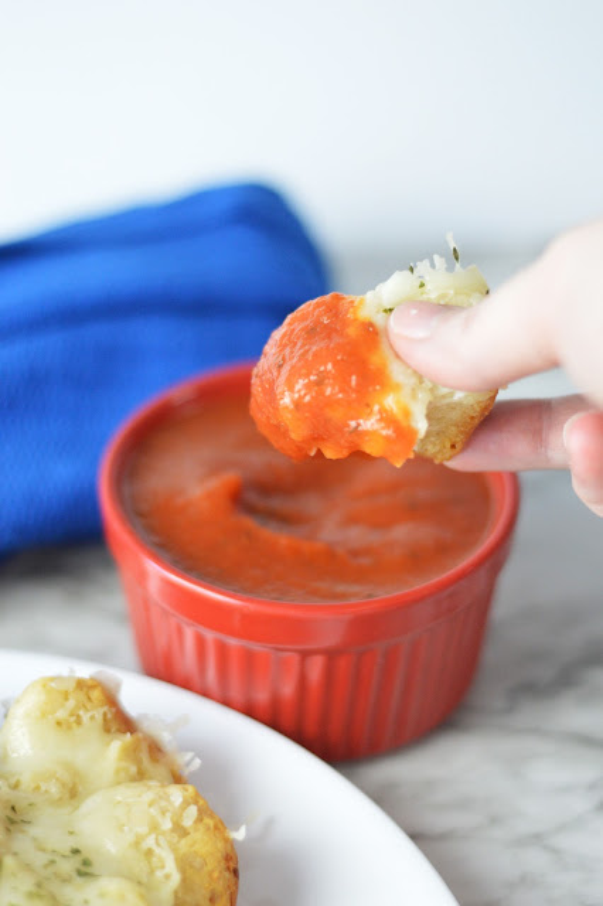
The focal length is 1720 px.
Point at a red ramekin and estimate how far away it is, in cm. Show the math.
Position in the image: (305, 643)
Endpoints: (109, 547), (469, 685)
Size in the image = √((469 - 109)² + (685 - 547)²) = 386 px
Physical size ≈ 8.1 cm
Depth = focal length · physical size / size in the image = 1720 · 8.1 / 386 = 36.1 cm
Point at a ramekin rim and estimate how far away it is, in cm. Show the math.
Position in the image: (273, 605)
Endpoints: (101, 469), (474, 568)
Size in the image = √((474 - 101)² + (568 - 469)²) = 386 px
Physical size ≈ 8.3 cm
Depth = focal length · physical size / size in the image = 1720 · 8.3 / 386 = 37.0 cm
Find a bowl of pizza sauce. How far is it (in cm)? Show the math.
Position in the image: (300, 572)
Endpoints: (102, 470), (476, 660)
Size in the image = √((476 - 102)² + (660 - 470)²) = 419 px
Physical size ≈ 8.9 cm
Depth = focal length · physical size / size in the image = 1720 · 8.9 / 419 = 36.5 cm
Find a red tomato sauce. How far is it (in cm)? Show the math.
Position in the image: (295, 511)
Endpoints: (128, 483), (479, 542)
Size in the image = √((479 - 128)² + (542 - 483)²) = 356 px
Physical size ≈ 7.7 cm
Depth = focal length · physical size / size in the image = 1720 · 7.7 / 356 = 37.2 cm
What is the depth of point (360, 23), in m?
0.49
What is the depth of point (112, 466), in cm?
38.5
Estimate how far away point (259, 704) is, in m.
0.37
